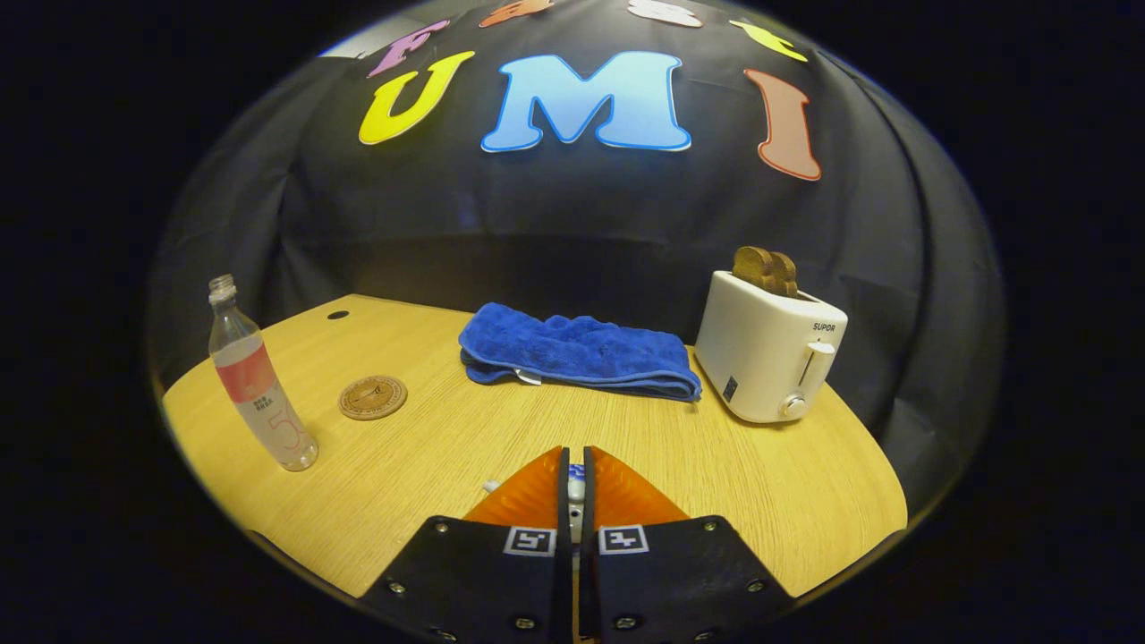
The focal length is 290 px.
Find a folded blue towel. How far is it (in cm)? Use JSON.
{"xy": [577, 351], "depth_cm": 37.5}
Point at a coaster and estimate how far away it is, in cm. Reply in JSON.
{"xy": [372, 398], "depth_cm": 27.0}
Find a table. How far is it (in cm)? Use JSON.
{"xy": [448, 448], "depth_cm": 22.6}
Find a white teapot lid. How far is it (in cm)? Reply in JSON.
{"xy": [576, 489], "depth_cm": 10.0}
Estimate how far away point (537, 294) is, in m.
0.517
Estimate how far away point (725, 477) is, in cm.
20.3
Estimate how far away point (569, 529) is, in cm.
7.2
